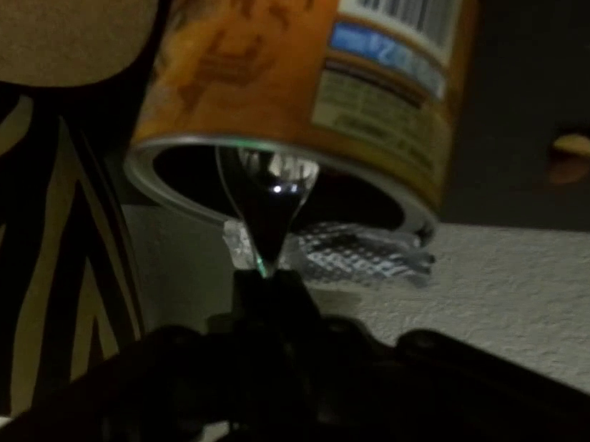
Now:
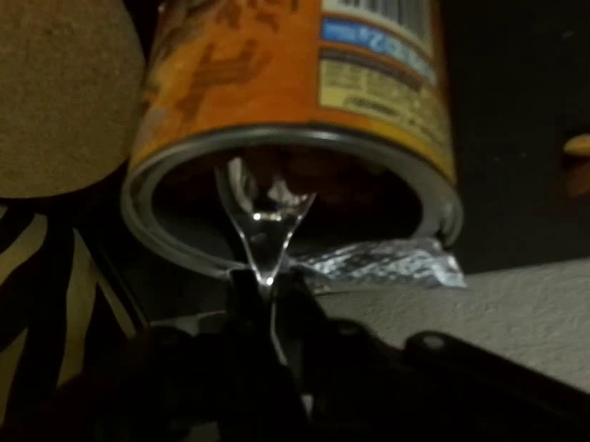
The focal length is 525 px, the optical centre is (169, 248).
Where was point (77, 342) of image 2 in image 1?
[53, 242]
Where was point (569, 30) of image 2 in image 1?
out of view
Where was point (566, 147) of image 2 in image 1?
[556, 143]
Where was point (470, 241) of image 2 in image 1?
[444, 198]
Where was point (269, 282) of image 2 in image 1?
moved
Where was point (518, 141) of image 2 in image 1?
[515, 128]
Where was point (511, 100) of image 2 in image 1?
[520, 92]
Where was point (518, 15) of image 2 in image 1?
[552, 20]
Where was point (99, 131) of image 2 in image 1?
[98, 40]
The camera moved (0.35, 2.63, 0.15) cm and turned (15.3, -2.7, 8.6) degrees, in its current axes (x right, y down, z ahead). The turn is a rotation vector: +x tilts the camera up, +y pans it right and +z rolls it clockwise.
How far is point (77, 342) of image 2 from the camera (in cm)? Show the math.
Match in image 1: (53, 242)
Lens distortion: small
Without the rotation = (53, 242) rotated by (-15.3, 2.7, -8.6) degrees = (86, 400)
Disparity in y = 400 − 342 = 58 px
Pixels from centre = 400 − 248 = 152 px
Depth = (focal length × move down − pixels from centre × move ahead) / disparity = (525 × 2.63 − 152 × 0.15) / 58 = (1380.75 − 22.8) / 58 = 1357.95 / 58 = 23.4 cm
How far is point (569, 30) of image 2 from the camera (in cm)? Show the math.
Match in image 1: out of view, so can't triangulate
Depth by eye ≈ 14.2 cm
